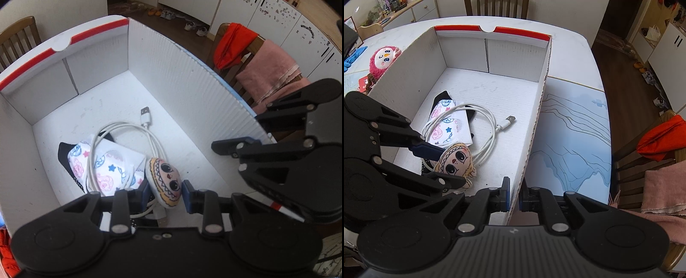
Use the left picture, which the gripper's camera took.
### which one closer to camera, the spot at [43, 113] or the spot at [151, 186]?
the spot at [151, 186]

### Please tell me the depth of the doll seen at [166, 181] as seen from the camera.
0.140 m

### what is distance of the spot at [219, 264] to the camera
0.040 m

